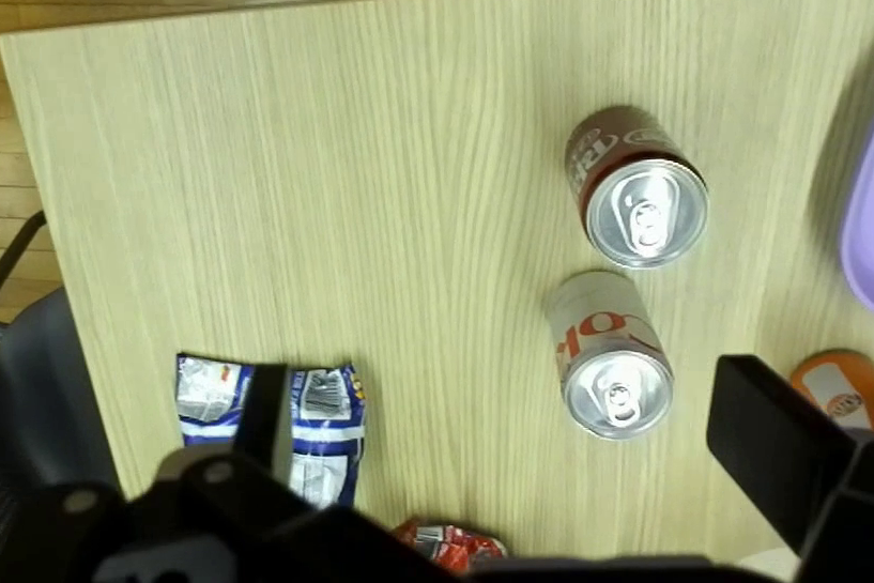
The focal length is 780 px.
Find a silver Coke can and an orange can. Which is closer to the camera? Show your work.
Silver Coke can: at (611, 355), depth: about 39.4 cm
Orange can: at (840, 379), depth: about 45.7 cm
Comparison: 39.4 < 45.7
Closer to the camera: silver Coke can
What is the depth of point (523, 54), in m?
0.435
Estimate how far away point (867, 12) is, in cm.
40.2
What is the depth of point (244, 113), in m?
0.473
